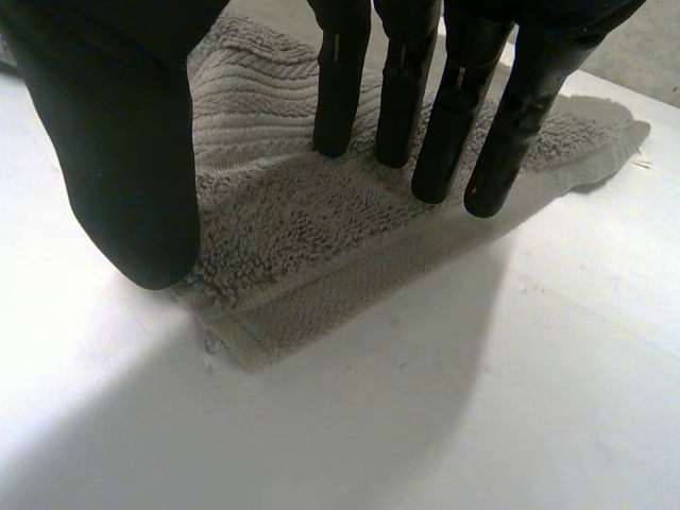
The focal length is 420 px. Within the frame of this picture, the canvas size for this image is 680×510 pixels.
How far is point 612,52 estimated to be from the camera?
0.535 m

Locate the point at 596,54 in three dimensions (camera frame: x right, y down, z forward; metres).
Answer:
(0.342, -0.259, 0.545)

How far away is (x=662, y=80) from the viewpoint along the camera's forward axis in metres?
0.524

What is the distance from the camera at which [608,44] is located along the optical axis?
53.4cm

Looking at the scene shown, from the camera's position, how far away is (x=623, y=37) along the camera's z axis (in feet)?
1.717

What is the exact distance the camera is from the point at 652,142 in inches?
17.59

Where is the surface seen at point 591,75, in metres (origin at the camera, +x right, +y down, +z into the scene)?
(0.340, -0.234, 0.552)

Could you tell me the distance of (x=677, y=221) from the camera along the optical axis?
0.357 m

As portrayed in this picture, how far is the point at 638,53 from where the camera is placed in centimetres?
52.4

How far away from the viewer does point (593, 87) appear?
530 millimetres

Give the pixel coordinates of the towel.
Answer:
(288, 223)
